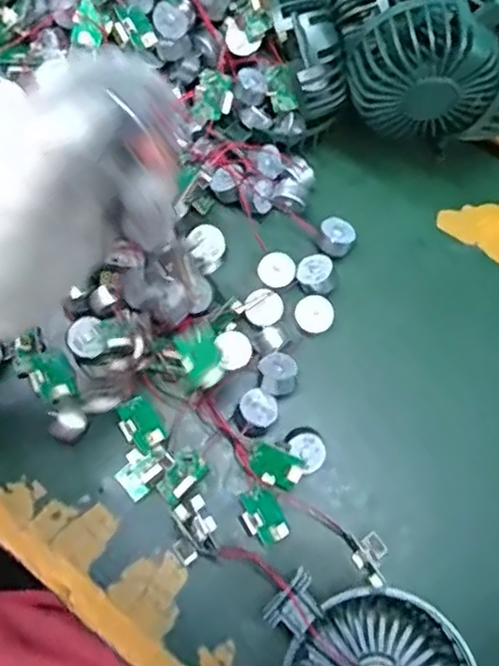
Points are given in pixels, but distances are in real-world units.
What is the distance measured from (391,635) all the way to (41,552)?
19.0cm

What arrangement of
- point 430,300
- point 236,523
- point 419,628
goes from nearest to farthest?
point 419,628
point 236,523
point 430,300

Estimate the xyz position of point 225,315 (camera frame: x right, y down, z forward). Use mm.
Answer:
(-14, -12, 387)

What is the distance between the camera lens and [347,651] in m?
0.33

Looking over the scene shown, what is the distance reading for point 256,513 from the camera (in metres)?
0.36

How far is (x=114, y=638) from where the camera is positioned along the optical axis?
356 millimetres

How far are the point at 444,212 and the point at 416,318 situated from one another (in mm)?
78

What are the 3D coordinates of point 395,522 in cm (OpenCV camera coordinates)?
(8.4, 10.7, 37.5)

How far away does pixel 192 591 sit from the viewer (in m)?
0.36

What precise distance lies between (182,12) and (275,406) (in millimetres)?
249

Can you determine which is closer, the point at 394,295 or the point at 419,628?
the point at 419,628

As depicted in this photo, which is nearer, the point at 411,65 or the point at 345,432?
the point at 411,65

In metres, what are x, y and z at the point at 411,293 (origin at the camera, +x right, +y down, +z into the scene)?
(0.105, -0.026, 0.411)

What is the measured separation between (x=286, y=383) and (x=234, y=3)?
25.4cm

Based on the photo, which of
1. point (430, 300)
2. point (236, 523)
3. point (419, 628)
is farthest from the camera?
point (430, 300)

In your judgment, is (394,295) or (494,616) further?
(394,295)

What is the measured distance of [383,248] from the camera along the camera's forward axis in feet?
1.37

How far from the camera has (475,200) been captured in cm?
42.6

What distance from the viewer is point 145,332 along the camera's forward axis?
0.37 metres

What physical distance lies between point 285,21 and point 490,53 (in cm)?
11.5

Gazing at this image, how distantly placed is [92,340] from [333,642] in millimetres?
208

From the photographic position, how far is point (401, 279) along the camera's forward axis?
1.354 feet

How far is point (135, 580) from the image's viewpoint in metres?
0.36
